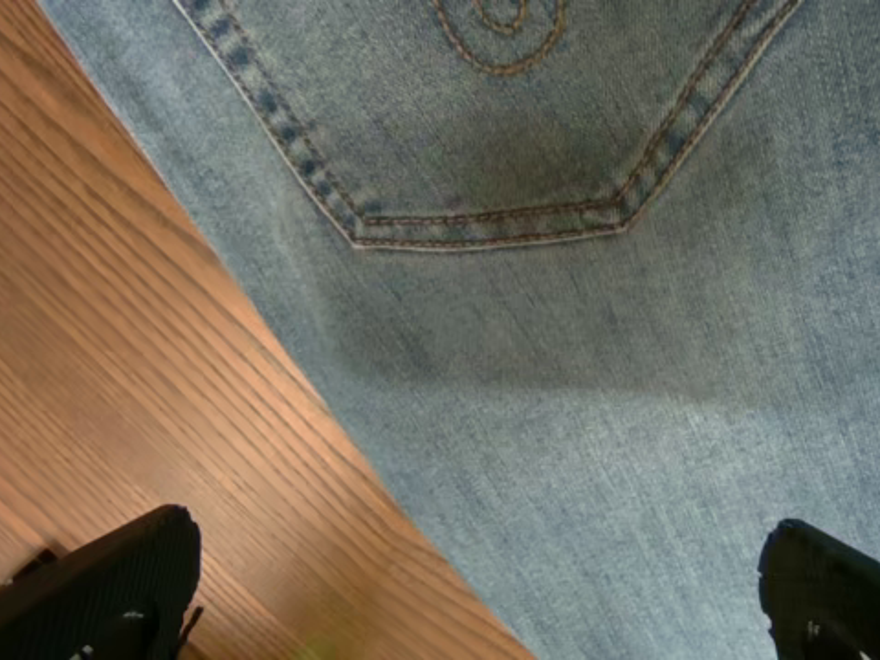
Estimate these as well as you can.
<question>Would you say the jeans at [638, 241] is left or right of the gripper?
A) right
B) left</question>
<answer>A</answer>
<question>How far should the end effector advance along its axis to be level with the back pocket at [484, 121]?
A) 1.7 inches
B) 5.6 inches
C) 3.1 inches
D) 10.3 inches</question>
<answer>C</answer>
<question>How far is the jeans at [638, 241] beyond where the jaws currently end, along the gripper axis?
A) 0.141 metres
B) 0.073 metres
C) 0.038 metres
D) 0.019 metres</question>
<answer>B</answer>
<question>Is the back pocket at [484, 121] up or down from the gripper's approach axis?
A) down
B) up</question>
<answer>B</answer>
